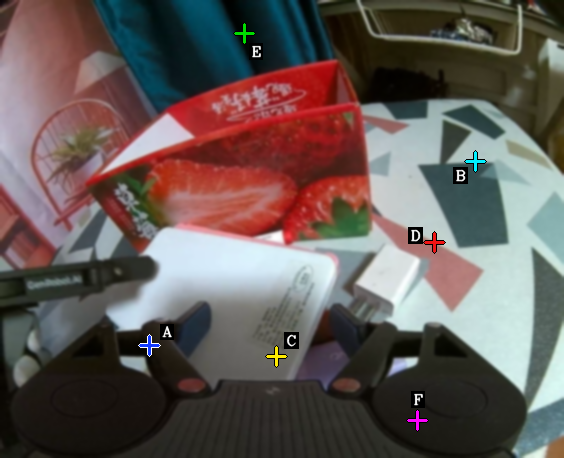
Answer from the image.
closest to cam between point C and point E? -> point C
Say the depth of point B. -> 10.2 inches
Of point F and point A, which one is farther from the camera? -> point A
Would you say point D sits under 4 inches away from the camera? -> no
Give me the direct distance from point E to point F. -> 23.4 inches
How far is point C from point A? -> 2.8 inches
